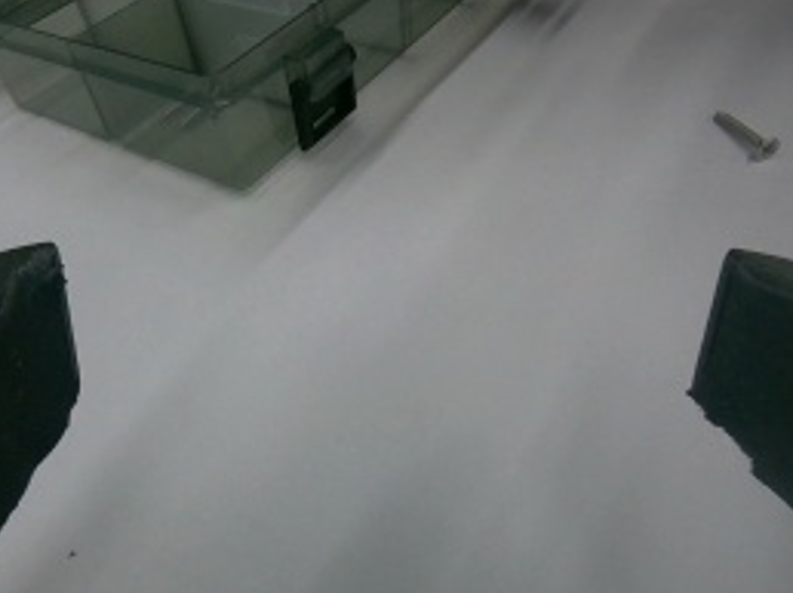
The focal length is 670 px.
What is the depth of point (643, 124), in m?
0.21
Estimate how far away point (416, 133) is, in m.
0.22
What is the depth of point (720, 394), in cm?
8.6
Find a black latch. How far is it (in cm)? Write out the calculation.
Pixel: (321, 81)
Endpoints: (321, 35), (321, 136)
Apparent size = 136 - 35 = 101 px
True size ≈ 3.1 cm
Depth = focal length · true size / apparent size = 670 · 3.1 / 101 = 20.6 cm
